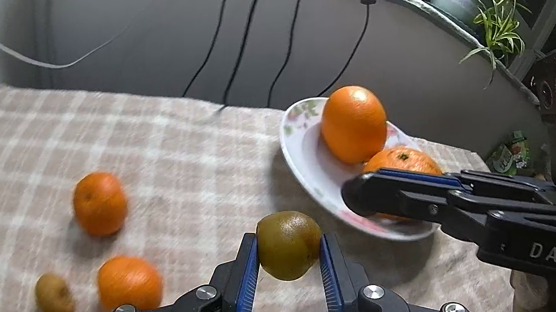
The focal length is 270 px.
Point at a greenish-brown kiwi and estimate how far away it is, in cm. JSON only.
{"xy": [289, 244], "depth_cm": 10.9}
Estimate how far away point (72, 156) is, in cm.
16.4
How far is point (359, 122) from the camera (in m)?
0.23
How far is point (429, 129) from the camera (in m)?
0.58
